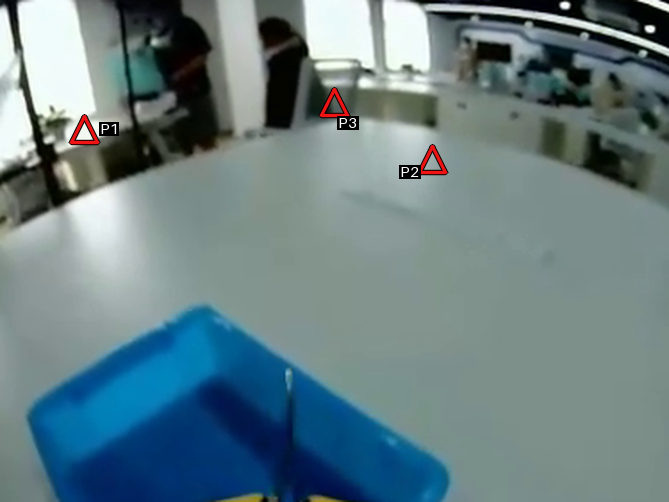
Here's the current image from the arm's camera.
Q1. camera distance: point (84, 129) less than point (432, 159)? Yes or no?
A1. No.

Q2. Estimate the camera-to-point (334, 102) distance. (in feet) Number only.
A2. 5.9

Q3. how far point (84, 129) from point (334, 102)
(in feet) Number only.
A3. 5.6

